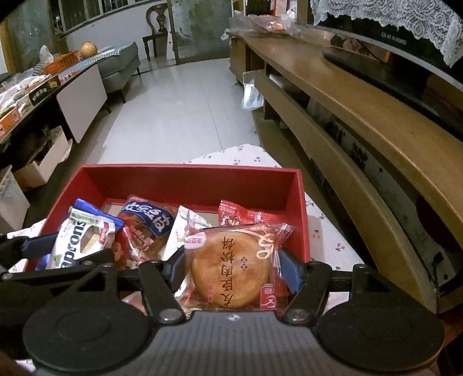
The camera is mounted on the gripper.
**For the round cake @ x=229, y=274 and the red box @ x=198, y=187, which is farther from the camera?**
The red box

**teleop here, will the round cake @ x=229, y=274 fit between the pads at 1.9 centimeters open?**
No

